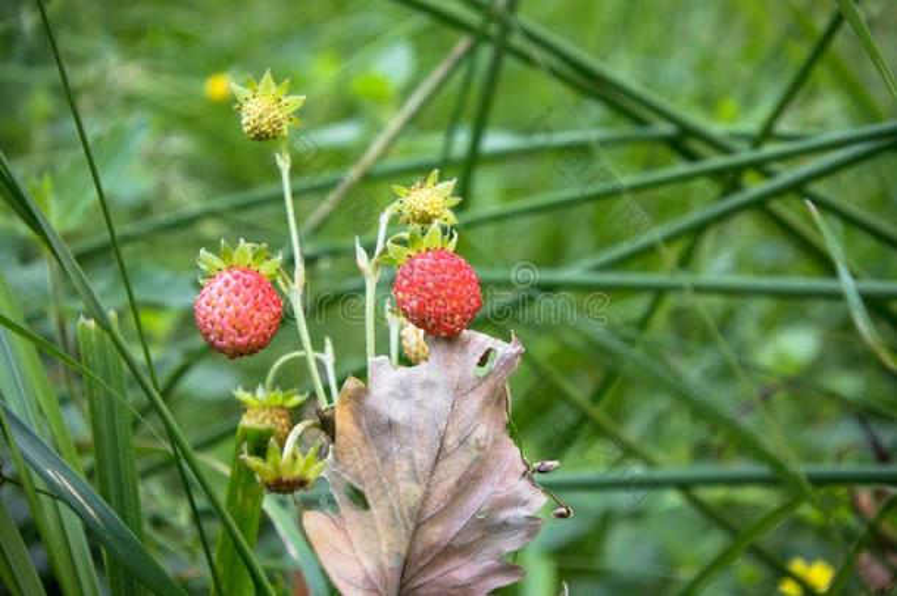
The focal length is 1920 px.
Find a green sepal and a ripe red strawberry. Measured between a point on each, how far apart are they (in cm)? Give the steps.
Green sepal: at (287, 467), depth: about 25.8 cm
Ripe red strawberry: at (238, 300), depth: about 26.3 cm
Offset across the image: about 2.3 cm
Depth offset = 26.3 - 25.8 = 0.5 cm
Total distance = sqrt(offset across the image^2 + depth offset^2) = sqrt(2.3^2 + 0.5^2) = 2.4 cm
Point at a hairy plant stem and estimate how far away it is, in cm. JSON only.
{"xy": [299, 280], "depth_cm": 27.1}
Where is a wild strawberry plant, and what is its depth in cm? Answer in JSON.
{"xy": [388, 426], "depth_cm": 26.3}
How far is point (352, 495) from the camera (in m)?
0.263
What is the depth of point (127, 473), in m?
0.292
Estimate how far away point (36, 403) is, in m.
0.297
